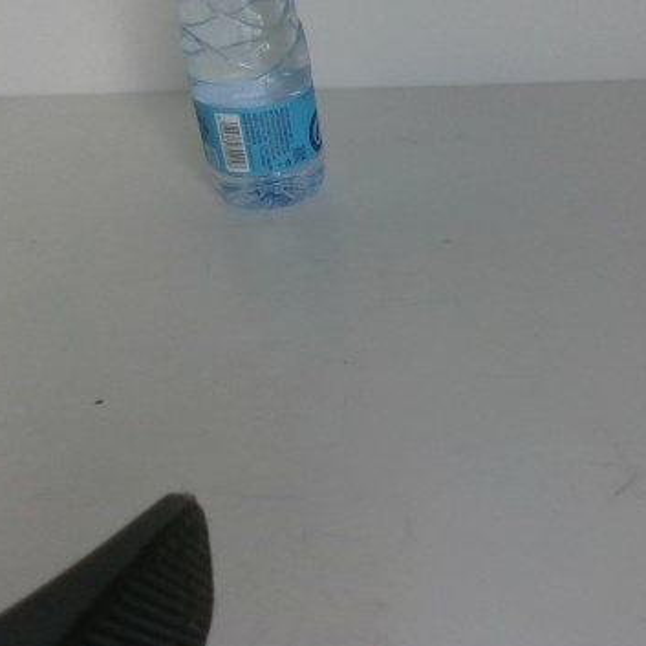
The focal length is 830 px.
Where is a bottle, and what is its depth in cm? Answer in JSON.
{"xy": [244, 43], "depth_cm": 41.4}
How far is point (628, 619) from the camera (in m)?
0.257
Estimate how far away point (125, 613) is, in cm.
8.9
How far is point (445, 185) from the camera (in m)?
0.483
